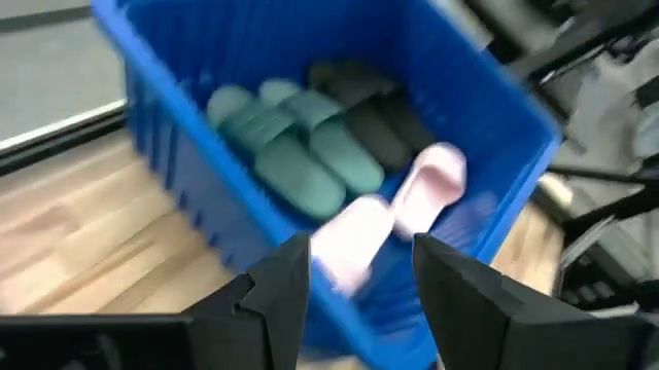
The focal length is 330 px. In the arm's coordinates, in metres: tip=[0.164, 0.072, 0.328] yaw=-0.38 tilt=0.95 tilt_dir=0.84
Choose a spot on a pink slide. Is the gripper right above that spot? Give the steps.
Pink slide: at (348, 239)
Spot straight below the gripper: (218, 337)
Offset right in the image ≈ 0.147 m
Offset up in the image ≈ 0.126 m
Image right, in the arm's axes = (cos(yaw), sin(yaw)) = (cos(-0.38), sin(-0.38)) = (0.929, -0.371)
Image up, in the arm's axes = (-sin(yaw), cos(yaw)) = (0.371, 0.929)
Move = offset right × image right + offset up × image up = 0.147 × (0.929, -0.371) + 0.126 × (0.371, 0.929) = (0.183, 0.063) m
Goal = tip + move = (0.164, 0.072) + (0.183, 0.063) = (0.347, 0.135) m
Distance to move = √(0.183² + 0.063²) = 0.194 m
Lined up (within 0.02 m)? 0.194 ≥ 0.02, so no
